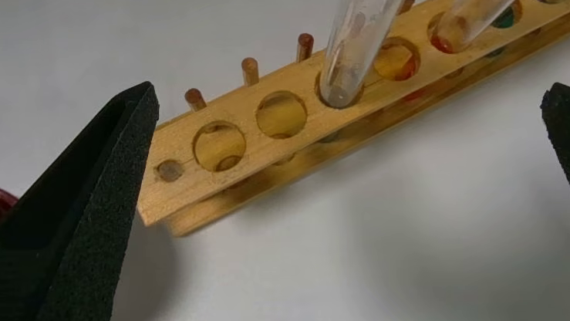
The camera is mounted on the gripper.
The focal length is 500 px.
[request] Determine whether the point at (241,282) is located at a distance greater than 0.41 m from the camera.
[reply] No.
[request] Depth reading at the point at (194,112)? No need to be exact. Reply in plain English.
[reply] Depth: 0.22 m.
[request] Tell me which of the point at (270,181) and the point at (321,96) is more distant from the lens. Reply in plain English.
[reply] The point at (270,181) is the farther one.
[request] Determine whether the point at (179,27) is located at a distance greater than 0.6 m from the camera.
[reply] No.
[request] What is the depth value of the point at (568,73)? No need to be exact. Reply in plain English.
[reply] Depth: 0.31 m.
